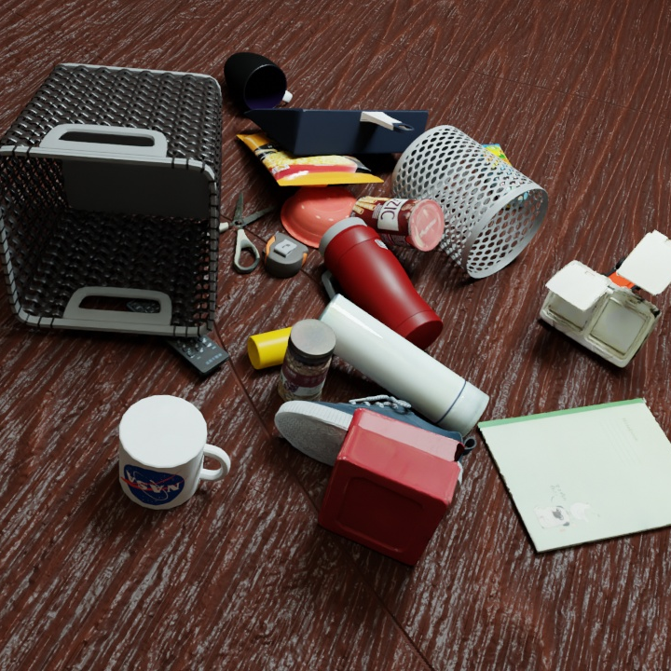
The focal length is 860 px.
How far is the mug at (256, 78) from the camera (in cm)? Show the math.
Edge pixels: (225, 82), (286, 82)
True span across the line of sight ≈ 10.3 cm
Span in pixels = 286 − 225 = 61 px
Distance = focal length × true span / span in pixels = 860 × 10.3 / 61 = 145.2 cm
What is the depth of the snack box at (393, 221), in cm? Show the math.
Edge pixels: (357, 200), (442, 238)
True span across the line of sight ≈ 13.3 cm
Span in pixels = √((442 − 357)² + (238 − 200)²) = 93 px
Distance = focal length × true span / span in pixels = 860 × 13.3 / 93 = 123.0 cm
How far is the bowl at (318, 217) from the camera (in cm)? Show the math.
Edge pixels: (292, 237), (344, 187)
True span across the line of sight ≈ 10.7 cm
Span in pixels = √((344 − 292)² + (237 − 187)²) = 72 px
Distance = focal length × true span / span in pixels = 860 × 10.7 / 72 = 127.8 cm
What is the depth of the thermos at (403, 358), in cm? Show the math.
Edge pixels: (322, 313), (478, 421)
True span across the line of sight ≈ 23.4 cm
Span in pixels = √((478 − 322)² + (421 − 313)²) = 190 px
Distance = focal length × true span / span in pixels = 860 × 23.4 / 190 = 105.9 cm
